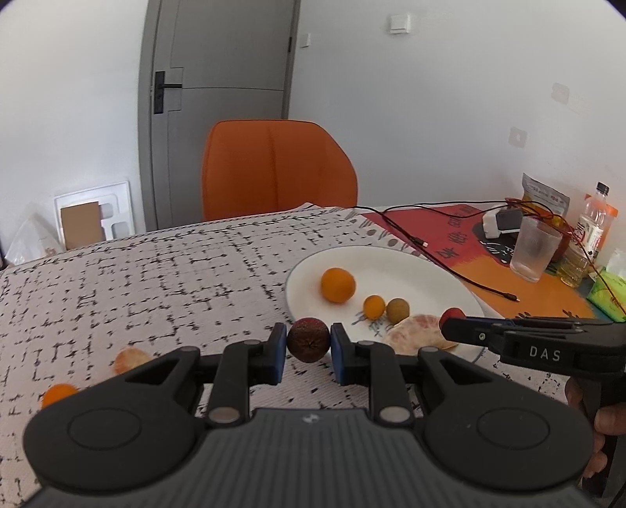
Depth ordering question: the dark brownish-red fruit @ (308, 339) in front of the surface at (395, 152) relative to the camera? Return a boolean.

True

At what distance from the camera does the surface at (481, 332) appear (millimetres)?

170 millimetres.

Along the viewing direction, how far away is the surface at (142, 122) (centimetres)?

120.7 centimetres.

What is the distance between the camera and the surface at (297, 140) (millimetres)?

800 millimetres.

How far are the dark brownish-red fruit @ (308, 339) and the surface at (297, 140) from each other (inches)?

30.4 inches.

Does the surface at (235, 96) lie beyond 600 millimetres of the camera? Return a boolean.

True

